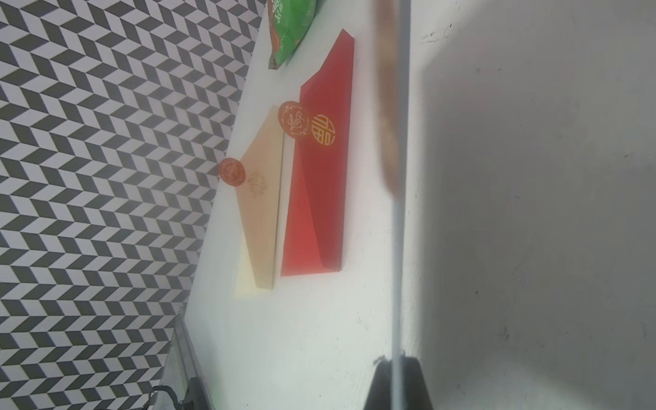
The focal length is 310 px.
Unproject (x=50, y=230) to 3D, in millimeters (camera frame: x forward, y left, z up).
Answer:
(563, 419, -34)

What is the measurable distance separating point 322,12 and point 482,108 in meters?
0.288

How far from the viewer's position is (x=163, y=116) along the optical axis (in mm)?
603

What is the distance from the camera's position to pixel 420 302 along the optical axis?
18.1 cm

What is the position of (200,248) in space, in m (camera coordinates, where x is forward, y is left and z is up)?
(0.669, 0.242, -0.079)

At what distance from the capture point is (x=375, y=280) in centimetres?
21.7

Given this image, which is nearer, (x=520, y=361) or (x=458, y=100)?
(x=520, y=361)

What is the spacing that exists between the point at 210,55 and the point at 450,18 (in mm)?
534

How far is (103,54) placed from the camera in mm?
550

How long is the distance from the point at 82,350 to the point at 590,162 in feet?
2.500

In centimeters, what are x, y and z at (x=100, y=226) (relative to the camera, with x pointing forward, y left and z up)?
(59.1, 36.9, -3.2)

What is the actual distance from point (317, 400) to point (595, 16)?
0.286m

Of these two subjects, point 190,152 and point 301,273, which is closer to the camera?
point 301,273

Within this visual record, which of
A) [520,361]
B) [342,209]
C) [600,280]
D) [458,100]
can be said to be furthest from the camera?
[342,209]

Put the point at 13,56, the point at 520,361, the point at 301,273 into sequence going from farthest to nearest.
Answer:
the point at 13,56, the point at 301,273, the point at 520,361

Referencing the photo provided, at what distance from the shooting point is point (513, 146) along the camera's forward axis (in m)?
0.146

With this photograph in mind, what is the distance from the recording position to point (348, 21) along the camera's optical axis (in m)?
0.322

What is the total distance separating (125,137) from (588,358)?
0.664 meters

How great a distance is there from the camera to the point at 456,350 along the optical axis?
6.13 inches

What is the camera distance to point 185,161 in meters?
0.632

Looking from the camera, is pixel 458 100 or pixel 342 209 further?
pixel 342 209

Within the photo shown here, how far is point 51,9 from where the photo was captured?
516 mm

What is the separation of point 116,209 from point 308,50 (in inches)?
16.90
